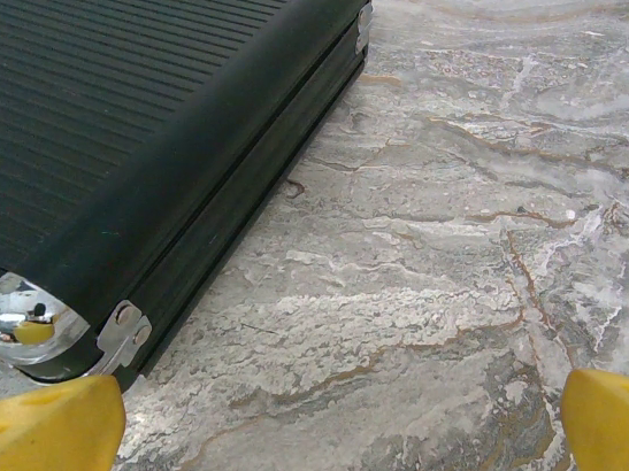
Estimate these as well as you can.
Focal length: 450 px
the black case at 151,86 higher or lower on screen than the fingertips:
Higher.
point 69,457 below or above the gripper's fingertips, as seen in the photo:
Below.
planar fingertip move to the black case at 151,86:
2.4 inches left, 2.0 inches up.
